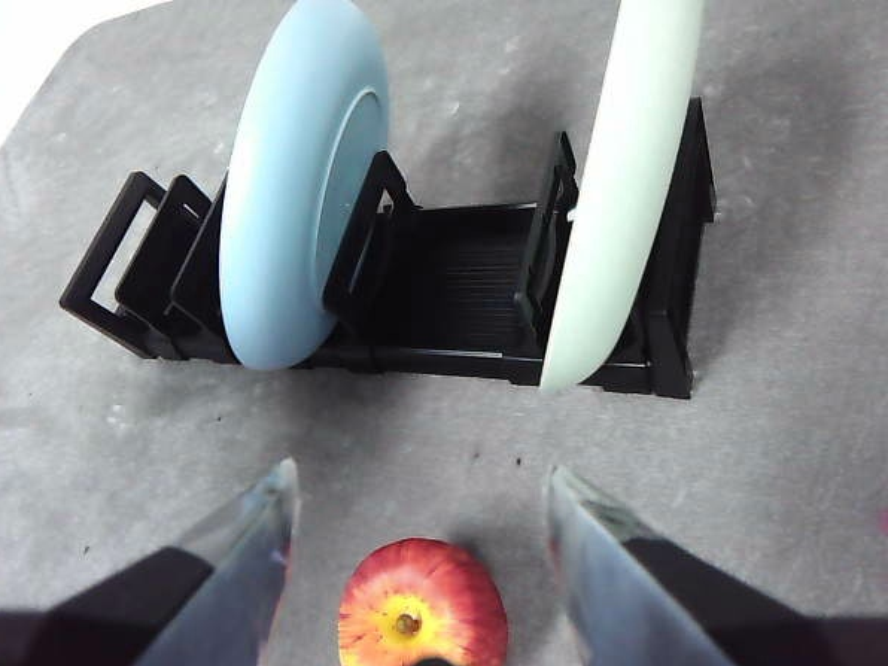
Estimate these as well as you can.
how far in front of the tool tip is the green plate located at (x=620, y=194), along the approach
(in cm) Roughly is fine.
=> 9 cm
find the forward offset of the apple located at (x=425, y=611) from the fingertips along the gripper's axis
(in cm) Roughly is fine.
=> 10 cm
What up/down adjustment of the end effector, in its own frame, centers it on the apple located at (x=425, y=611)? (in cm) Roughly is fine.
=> 12 cm down
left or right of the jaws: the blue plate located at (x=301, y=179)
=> left
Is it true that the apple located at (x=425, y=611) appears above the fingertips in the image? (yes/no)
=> no
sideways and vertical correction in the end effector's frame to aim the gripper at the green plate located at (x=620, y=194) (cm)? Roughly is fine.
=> 6 cm right; 4 cm up
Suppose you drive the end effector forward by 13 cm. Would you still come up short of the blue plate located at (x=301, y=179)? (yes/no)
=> yes
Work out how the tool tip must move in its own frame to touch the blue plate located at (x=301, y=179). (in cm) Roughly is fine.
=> 5 cm left; 4 cm up; 18 cm forward
